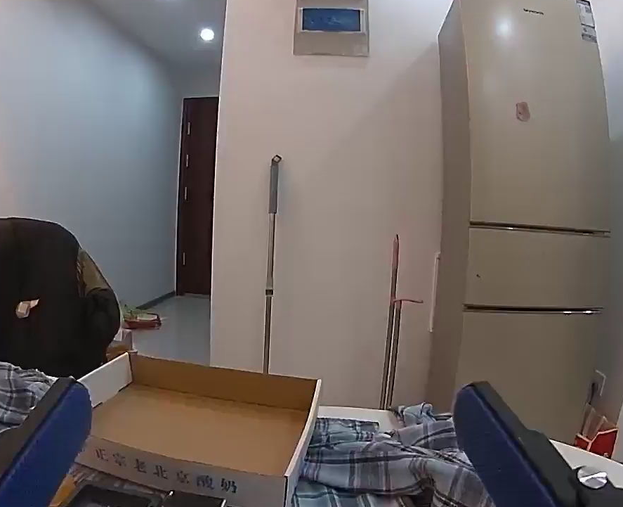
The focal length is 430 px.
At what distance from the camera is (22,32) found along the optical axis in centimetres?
180.9

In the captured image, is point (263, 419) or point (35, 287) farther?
point (35, 287)

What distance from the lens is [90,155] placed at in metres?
2.759

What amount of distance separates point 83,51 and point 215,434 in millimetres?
3007

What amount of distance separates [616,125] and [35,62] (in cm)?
300.1

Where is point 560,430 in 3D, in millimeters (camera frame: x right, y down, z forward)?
(888, 609, 1245)

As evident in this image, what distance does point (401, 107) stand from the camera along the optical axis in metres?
1.684

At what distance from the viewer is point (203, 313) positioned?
379.0cm

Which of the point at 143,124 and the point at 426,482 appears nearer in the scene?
the point at 426,482

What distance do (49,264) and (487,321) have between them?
4.942ft

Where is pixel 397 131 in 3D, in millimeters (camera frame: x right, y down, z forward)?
(357, -492, 1692)

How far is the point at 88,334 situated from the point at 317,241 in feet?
3.167

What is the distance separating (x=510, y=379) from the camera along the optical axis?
4.084 feet

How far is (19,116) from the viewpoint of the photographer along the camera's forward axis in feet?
6.372

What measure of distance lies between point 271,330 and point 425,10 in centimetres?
154.8

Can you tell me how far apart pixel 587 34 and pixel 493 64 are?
415 mm

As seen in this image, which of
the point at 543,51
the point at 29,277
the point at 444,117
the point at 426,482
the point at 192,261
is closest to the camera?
the point at 426,482

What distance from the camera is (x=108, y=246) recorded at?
3120 millimetres

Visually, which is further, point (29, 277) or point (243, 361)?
point (243, 361)

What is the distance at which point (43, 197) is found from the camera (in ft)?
7.441

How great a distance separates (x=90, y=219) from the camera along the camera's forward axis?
2834 mm

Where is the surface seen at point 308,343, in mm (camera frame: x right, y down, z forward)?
(-9, 371, 1766)

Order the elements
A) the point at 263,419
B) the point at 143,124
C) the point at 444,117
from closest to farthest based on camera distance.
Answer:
the point at 263,419 → the point at 444,117 → the point at 143,124
